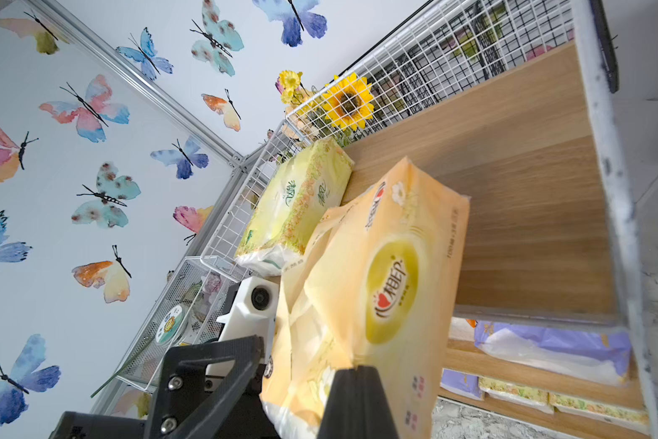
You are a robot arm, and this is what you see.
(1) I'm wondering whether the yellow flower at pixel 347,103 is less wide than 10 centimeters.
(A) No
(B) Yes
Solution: (B) Yes
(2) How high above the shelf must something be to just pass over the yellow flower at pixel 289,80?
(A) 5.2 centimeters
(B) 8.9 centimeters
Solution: (B) 8.9 centimeters
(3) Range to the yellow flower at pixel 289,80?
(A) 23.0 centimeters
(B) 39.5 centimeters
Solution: (B) 39.5 centimeters
